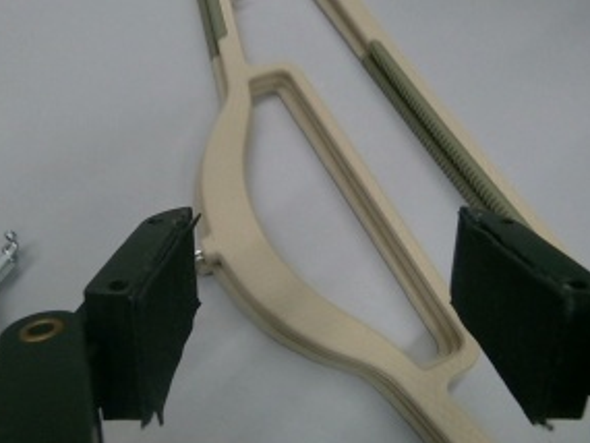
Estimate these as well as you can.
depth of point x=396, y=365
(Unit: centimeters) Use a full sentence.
Point x=396, y=365 lies at roughly 16.6 centimeters from the camera.

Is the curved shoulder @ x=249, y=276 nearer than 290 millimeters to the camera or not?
Yes.

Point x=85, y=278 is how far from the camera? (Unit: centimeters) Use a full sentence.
The depth of point x=85, y=278 is 16.8 centimeters.

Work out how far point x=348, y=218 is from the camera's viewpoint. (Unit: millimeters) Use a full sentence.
The camera sees point x=348, y=218 at a depth of 195 millimeters.

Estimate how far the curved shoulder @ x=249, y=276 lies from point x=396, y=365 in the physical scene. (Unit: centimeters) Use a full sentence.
A string stretched from point x=396, y=365 to the curved shoulder @ x=249, y=276 would measure 6.3 centimeters.

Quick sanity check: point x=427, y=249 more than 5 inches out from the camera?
Yes.

